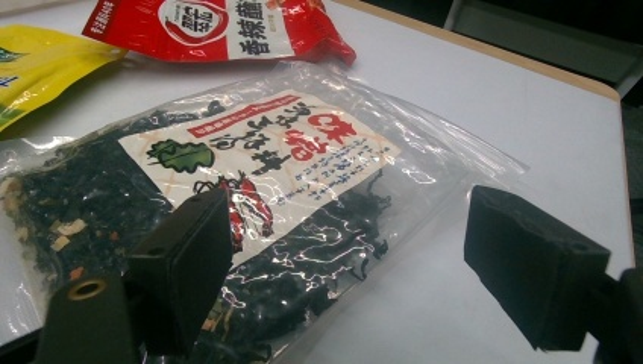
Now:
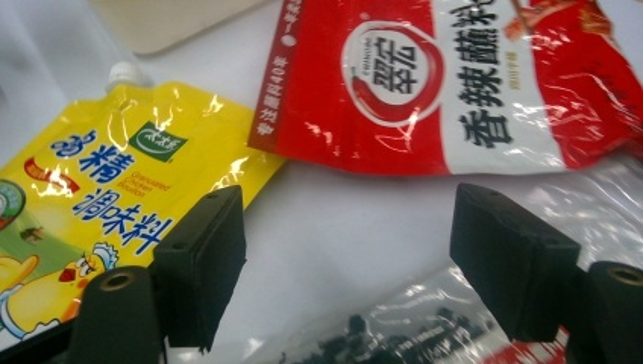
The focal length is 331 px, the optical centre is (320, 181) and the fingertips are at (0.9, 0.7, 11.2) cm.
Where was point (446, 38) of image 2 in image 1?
[231, 7]
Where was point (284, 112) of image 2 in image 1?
[112, 26]
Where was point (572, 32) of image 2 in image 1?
[303, 7]
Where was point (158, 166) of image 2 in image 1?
[3, 63]
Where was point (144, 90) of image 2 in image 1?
out of view
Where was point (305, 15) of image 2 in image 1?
out of view
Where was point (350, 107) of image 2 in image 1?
[164, 33]
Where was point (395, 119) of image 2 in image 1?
[196, 42]
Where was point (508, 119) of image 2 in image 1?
[269, 44]
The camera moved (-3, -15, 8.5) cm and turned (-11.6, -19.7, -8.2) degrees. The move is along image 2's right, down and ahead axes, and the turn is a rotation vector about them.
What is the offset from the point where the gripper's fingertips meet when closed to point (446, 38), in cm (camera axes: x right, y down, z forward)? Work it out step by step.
Same point in image 1: (231, 7)
Lens distortion: small
With the camera's turn undone = (231, 7) rotated by (11.6, 19.7, 8.2) degrees = (377, -90)
Disparity in y = -90 - 38 = -128 px
Pixels from centre = -90 - 181 = -271 px
Depth = (focal length * move down - pixels from centre * move ahead) / disparity = (331 * (-15) - (-271) * 8.5) / (-128) = (-4965 - (-2303.5)) / (-128) = -2661.5 / (-128) = 20.8 cm
Right of the camera = (x - centre x) * depth / focal length = (446 - 320) * 20.8 / 331 = 7.9 cm
Down from the camera = (y - centre y) * depth / focal length = (38 - 181) * 20.8 / 331 = -9.0 cm
Offset = (right, down, depth) - fingertips = (7.9, -9.0, 20.8) - (0.9, 0.7, 11.2) = (7.0, -9.7, 9.6) cm
Would the fingertips close on that exact spot? no
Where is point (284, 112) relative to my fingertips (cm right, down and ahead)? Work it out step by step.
Same point in image 1: (112, 26)
Lens distortion: small
With the camera's turn undone = (112, 26) rotated by (11.6, 19.7, 8.2) degrees = (259, -58)
Disparity in y = -58 - 112 = -170 px
Pixels from centre = -58 - 181 = -239 px
Depth = (focal length * move down - pixels from centre * move ahead) / disparity = (331 * (-15) - (-239) * 8.5) / (-170) = (-4965 - (-2031.5)) / (-170) = -2933.5 / (-170) = 17.3 cm
Right of the camera = (x - centre x) * depth / focal length = (284 - 320) * 17.3 / 331 = -1.9 cm
Down from the camera = (y - centre y) * depth / focal length = (112 - 181) * 17.3 / 331 = -3.6 cm
Offset = (right, down, depth) - fingertips = (-1.9, -3.6, 17.3) - (0.9, 0.7, 11.2) = (-2.8, -4.3, 6.1) cm
Would the fingertips close on that exact spot? no
